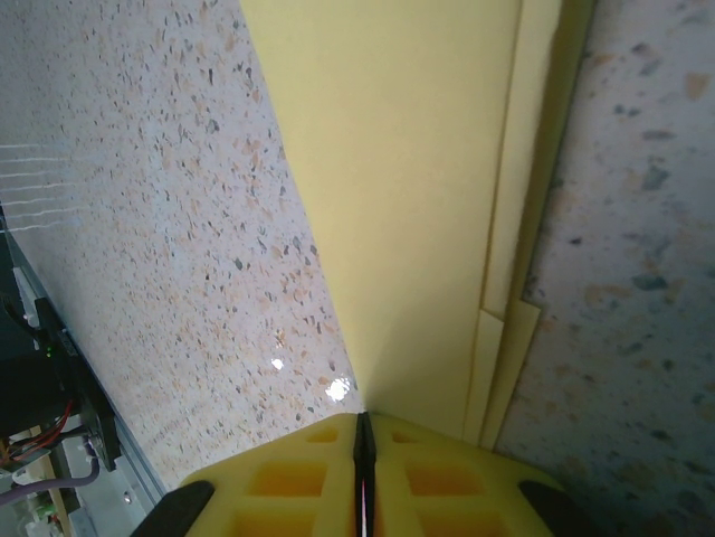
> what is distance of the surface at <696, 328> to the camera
Approx. 4.8 centimetres
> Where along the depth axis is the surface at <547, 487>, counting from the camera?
Approx. 6.0 centimetres
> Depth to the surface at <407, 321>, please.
Approx. 7.7 centimetres
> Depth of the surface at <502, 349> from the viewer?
Approx. 6.5 centimetres
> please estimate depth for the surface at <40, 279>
Approx. 44.4 centimetres
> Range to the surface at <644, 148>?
Approx. 4.7 centimetres
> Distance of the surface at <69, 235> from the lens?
Approx. 28.2 centimetres
